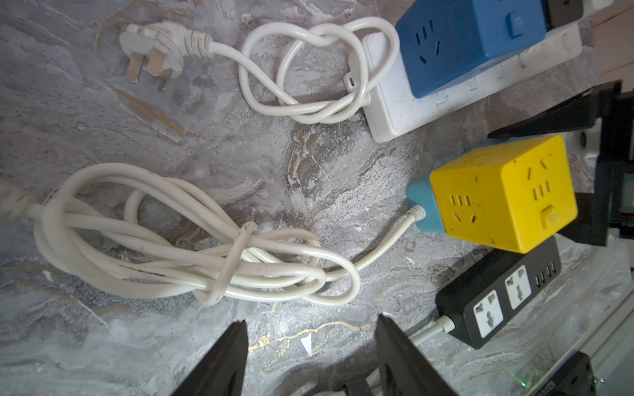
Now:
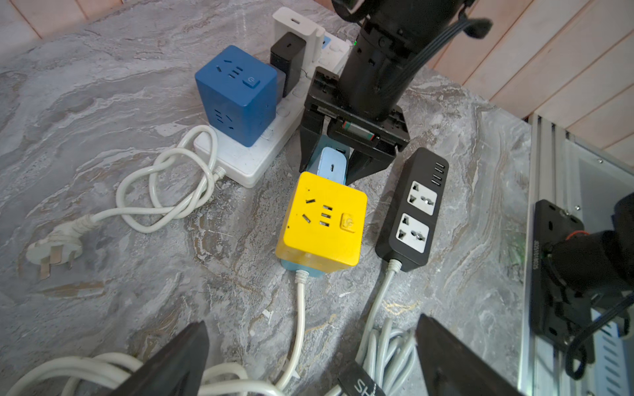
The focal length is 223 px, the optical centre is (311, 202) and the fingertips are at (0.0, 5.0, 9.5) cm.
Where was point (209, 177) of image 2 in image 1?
[360, 99]
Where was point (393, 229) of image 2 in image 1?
[476, 297]
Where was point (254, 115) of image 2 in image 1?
[464, 68]
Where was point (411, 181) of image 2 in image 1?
[521, 263]
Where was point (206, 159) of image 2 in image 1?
[368, 74]
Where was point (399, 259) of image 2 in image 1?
[455, 323]
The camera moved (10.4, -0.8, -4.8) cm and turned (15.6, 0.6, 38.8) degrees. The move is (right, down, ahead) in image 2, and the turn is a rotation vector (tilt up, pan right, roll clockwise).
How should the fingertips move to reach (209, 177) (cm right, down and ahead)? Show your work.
Same point in image 1: (360, 99)
Lens distortion: small
Corrected for the turn = (360, 99) rotated by (-15.6, -0.6, -38.8) degrees = (304, 156)
Disparity in x = 304 − 209 = 95 px
Pixels from centre = 304 − 311 = -7 px
Depth = (focal length × move right − pixels from centre × move ahead) ÷ disparity = (223 × 10.4 − (-7) × (-4.8)) ÷ 95 = (2319.2 − 33.6) ÷ 95 = 2285.6 ÷ 95 = 24.1 cm
Right of the camera ≈ -11.0 cm
Down from the camera ≈ -2.5 cm
From the fingertips = (right, down, depth) − fingertips = (-11.0, -2.5, 24.1) − (0.0, 5.0, 9.5) = (-11.0, -7.5, 14.6) cm
Would the fingertips close on that exact spot? no
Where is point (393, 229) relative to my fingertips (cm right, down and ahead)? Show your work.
Same point in image 1: (476, 297)
Lens distortion: small
Corrected for the turn = (476, 297) rotated by (-15.6, -0.6, -38.8) degrees = (531, 229)
Disparity in x = 531 − 393 = 138 px
Pixels from centre = 531 − 311 = 220 px
Depth = (focal length × move right − pixels from centre × move ahead) ÷ disparity = (223 × 10.4 − 220 × (-4.8)) ÷ 138 = (2319.2 − (-1056)) ÷ 138 = 3375.2 ÷ 138 = 24.5 cm
Right of the camera ≈ 9.0 cm
Down from the camera ≈ 2.8 cm
From the fingertips = (right, down, depth) − fingertips = (9.0, 2.8, 24.5) − (0.0, 5.0, 9.5) = (9.0, -2.2, 15.0) cm
Would the fingertips close on that exact spot? no
